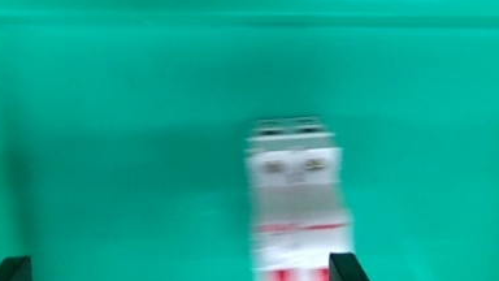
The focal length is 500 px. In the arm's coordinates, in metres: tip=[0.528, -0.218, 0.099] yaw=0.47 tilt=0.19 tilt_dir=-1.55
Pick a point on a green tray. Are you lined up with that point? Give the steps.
Green tray: at (85, 111)
Spot straight below the gripper: (206, 144)
Gap right in the image ~ -0.061 m
Gap up in the image ~ 0.016 m
Image right, in the arm's axes = (cos(yaw), sin(yaw)) = (cos(0.47), sin(0.47)) = (0.892, 0.453)
Image up, in the arm's axes = (-sin(yaw), cos(yaw)) = (-0.453, 0.892)
Move = gap right * image right + gap up * image up = -0.061 * (0.892, 0.453) + 0.016 * (-0.453, 0.892) = (-0.062, -0.013) m
Goal = tip + move = (0.528, -0.218) + (-0.062, -0.013) = (0.466, -0.231) m
Length of the move = sqrt((-0.062)**2 + (-0.013)**2) = 0.063 m
Lined up (within 0.02 m)? 0.063 >= 0.02, so no
